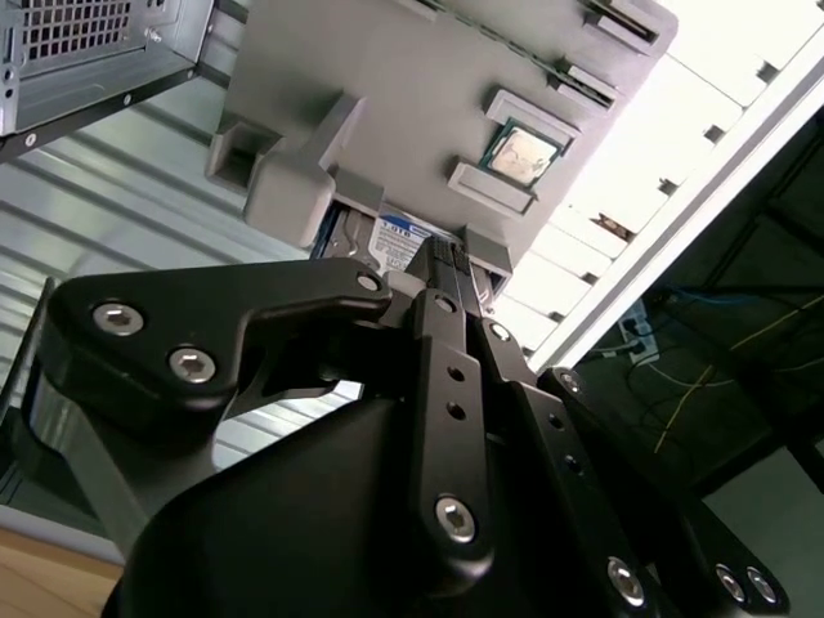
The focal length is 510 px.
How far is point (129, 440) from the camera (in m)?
0.070
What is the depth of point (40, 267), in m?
0.388
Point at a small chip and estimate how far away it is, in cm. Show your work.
Pixel: (522, 157)
Opposite edges: (498, 145), (546, 168)
Apparent size = √((546 − 498)² + (168 − 145)²) = 53 px
Physical size ≈ 3.3 cm
Distance from the camera = focal length × physical size / apparent size = 510 × 3.3 / 53 = 31.8 cm
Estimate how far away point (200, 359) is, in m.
0.073
